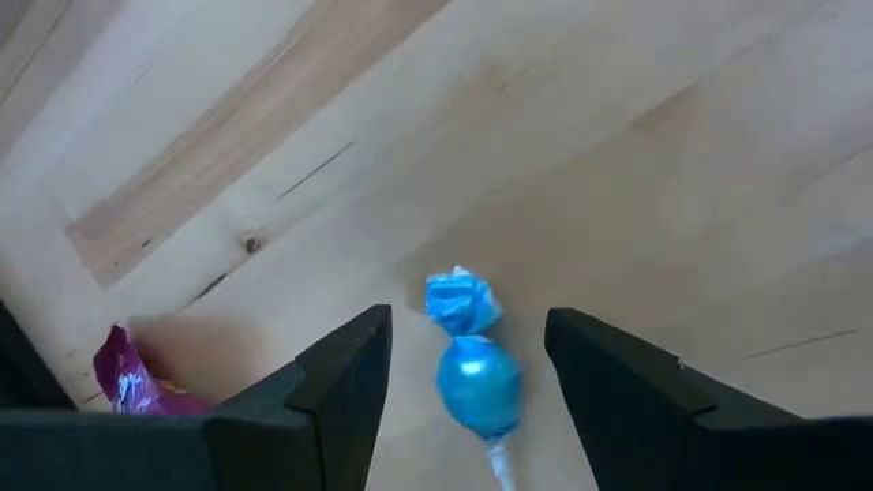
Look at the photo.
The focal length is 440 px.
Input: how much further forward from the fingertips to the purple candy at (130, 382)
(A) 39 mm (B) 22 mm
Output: B
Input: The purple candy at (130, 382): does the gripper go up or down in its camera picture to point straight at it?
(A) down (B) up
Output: A
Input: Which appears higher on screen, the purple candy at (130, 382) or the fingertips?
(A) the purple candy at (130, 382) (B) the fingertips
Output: B
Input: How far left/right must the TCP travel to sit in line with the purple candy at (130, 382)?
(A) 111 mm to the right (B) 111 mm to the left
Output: B
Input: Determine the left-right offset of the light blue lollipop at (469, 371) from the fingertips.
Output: 3 mm to the left
